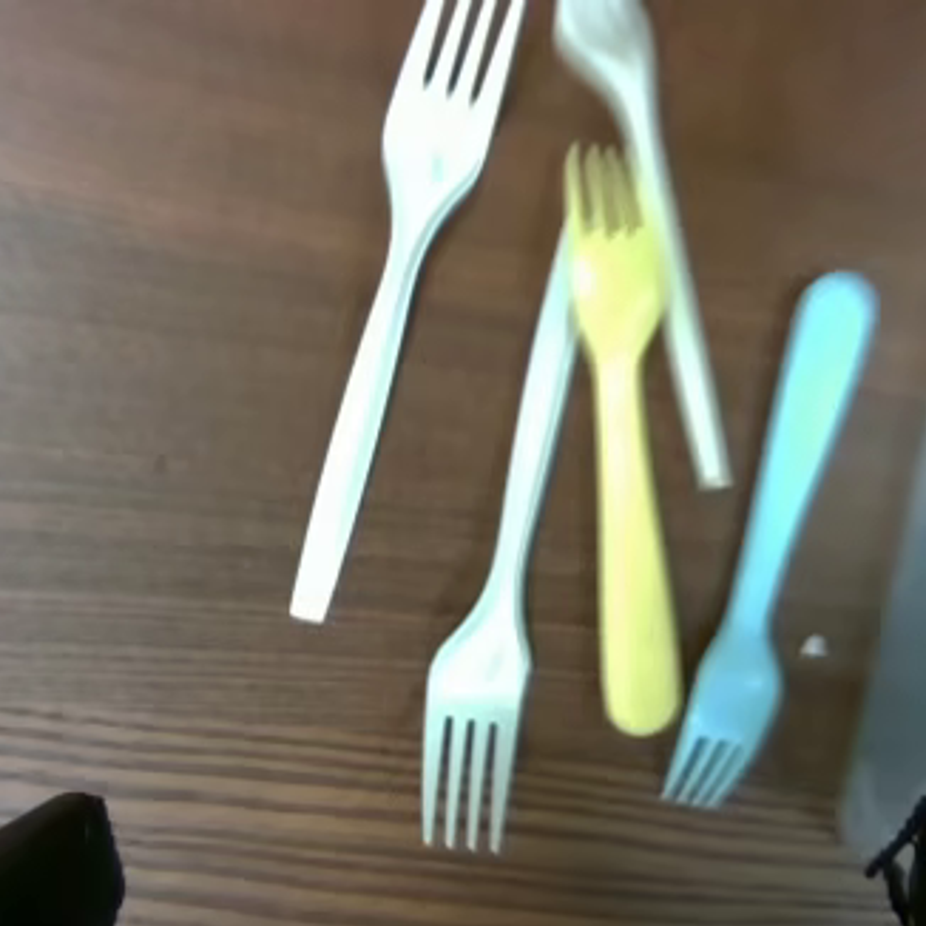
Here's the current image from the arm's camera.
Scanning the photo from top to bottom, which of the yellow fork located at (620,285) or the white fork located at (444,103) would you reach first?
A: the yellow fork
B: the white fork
B
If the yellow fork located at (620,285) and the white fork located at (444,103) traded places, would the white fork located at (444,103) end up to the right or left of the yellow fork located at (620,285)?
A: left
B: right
B
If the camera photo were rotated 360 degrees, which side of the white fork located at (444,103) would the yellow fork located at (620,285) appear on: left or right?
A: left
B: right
B
